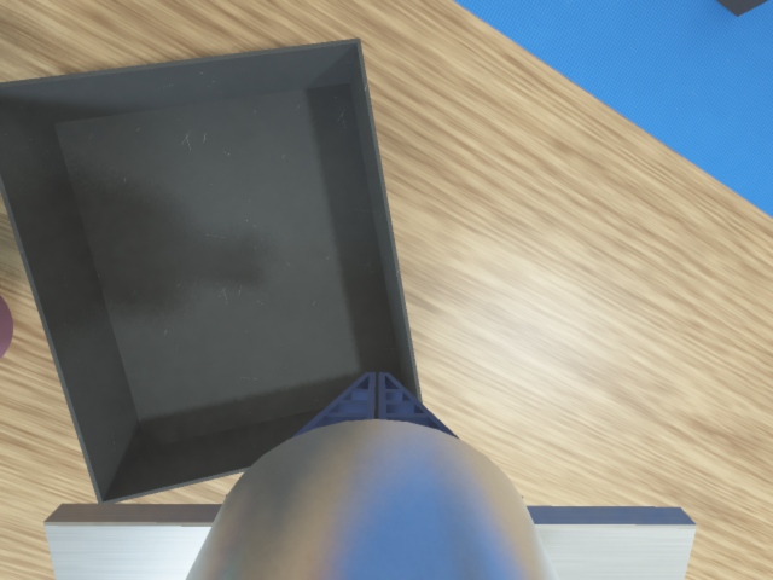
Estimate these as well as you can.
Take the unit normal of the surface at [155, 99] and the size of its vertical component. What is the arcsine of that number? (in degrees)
0°
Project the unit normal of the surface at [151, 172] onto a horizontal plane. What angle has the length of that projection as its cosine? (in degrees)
90°
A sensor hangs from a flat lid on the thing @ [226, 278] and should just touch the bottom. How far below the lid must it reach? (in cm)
5.2 centimetres
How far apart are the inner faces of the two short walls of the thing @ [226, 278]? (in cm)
19.0 centimetres
